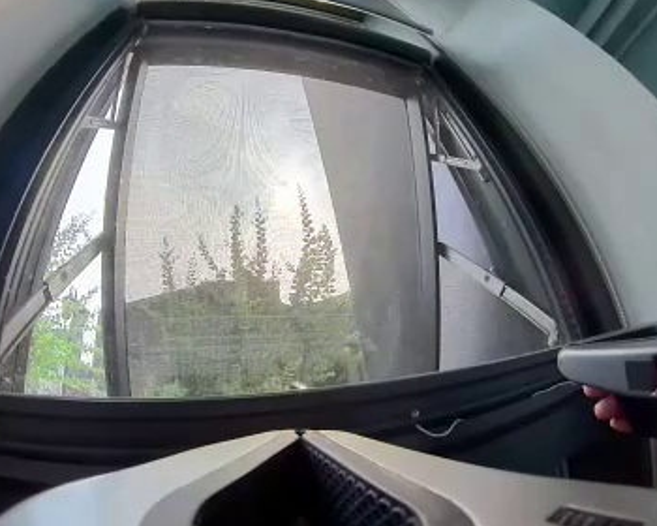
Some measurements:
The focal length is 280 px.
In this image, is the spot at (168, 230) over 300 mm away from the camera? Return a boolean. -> True
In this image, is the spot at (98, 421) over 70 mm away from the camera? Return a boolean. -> True
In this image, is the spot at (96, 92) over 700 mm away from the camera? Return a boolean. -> False
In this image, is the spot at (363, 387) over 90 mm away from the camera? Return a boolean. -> True
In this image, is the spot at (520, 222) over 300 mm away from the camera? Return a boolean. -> True
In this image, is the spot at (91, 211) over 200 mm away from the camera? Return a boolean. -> True
